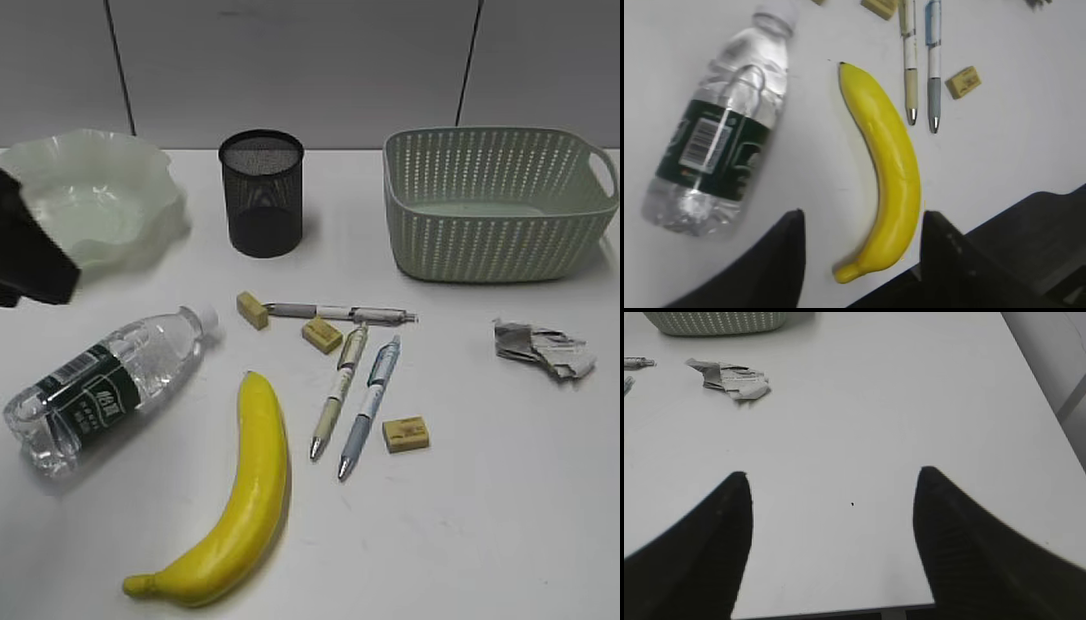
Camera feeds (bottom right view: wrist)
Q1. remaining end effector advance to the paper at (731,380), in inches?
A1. 12.9 inches

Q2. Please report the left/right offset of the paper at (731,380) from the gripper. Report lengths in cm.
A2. Left 11.4 centimetres

